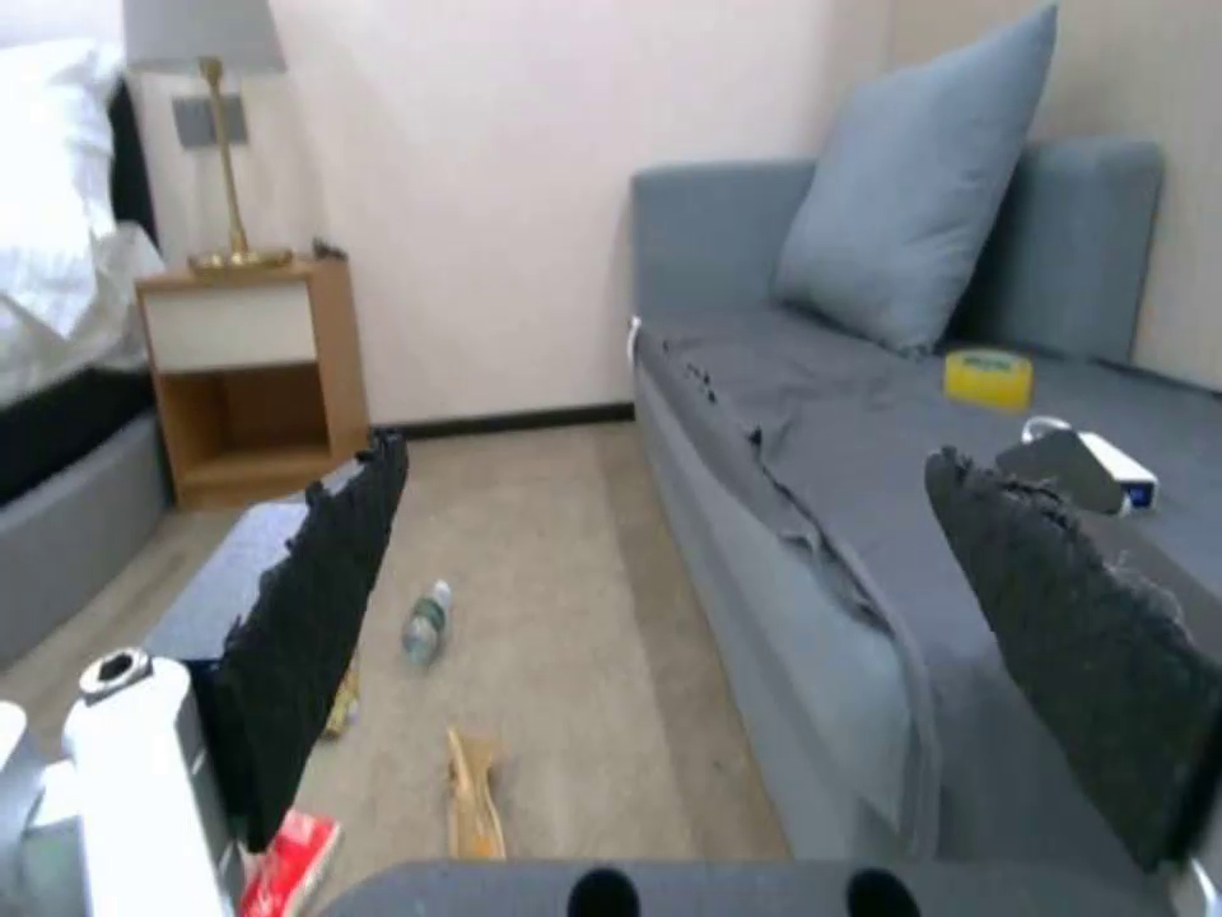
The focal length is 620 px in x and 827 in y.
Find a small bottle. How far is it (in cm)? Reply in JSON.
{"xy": [430, 613], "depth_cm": 104.5}
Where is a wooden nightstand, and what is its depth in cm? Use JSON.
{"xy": [252, 352], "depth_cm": 148.6}
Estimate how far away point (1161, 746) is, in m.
0.07
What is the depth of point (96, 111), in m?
1.53
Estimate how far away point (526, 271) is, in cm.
184.7
